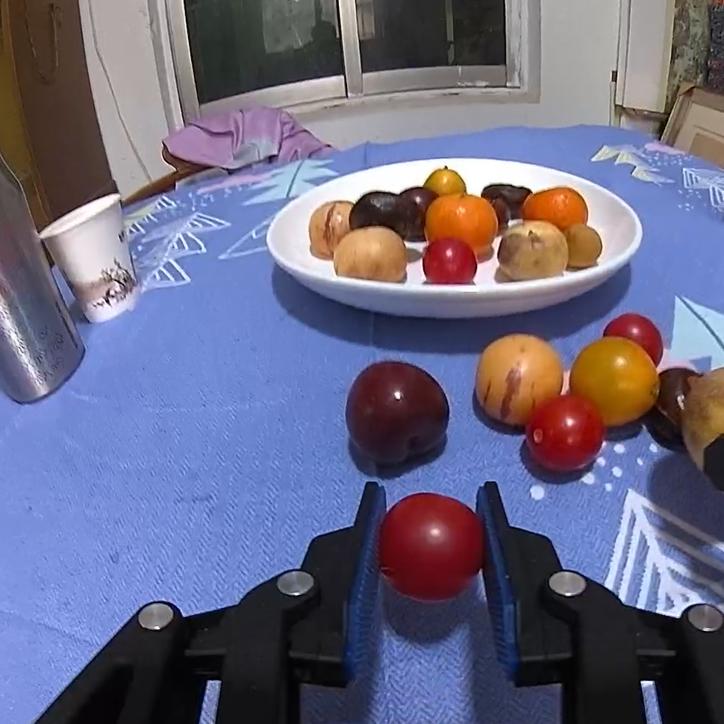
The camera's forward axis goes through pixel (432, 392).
<question>Estimate the offset from the camera to the paper cup in centimetres, expressed along x right, y down, z forward.</question>
<answer>(-24.5, -9.1, 26.1)</answer>
<question>Using a camera-centered coordinate system with x right, y down, z forward, where is the dark plum, in centimetres?</question>
<answer>(-1.1, 1.0, 16.8)</answer>
